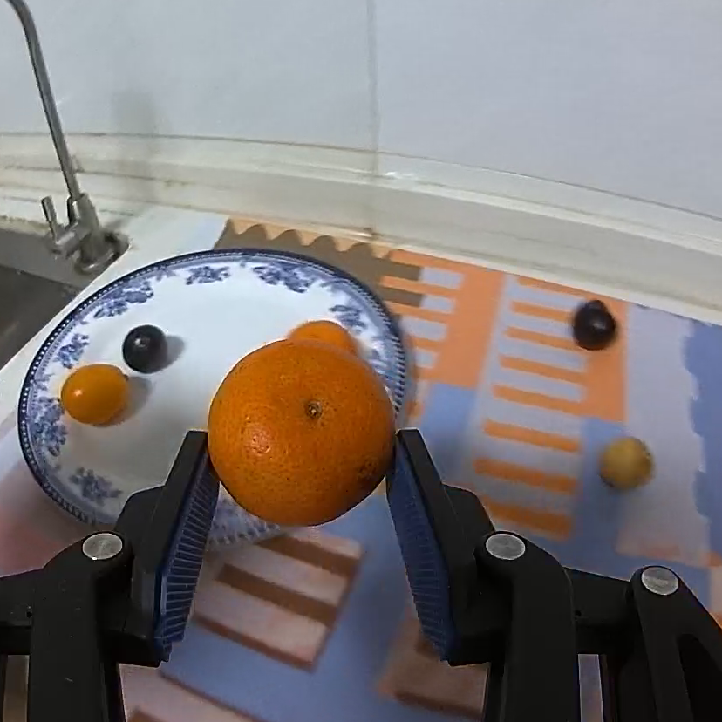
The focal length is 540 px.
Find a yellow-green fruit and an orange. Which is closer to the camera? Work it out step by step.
Yellow-green fruit: pixel (625, 461), depth ≈ 20.4 cm
Orange: pixel (301, 422), depth ≈ 9.9 cm
Compare the depths: 9.9 < 20.4
Answer: orange
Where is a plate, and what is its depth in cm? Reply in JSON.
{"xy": [218, 303], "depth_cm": 34.1}
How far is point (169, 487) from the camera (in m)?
0.094
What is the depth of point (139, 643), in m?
0.063
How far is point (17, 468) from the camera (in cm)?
24.9
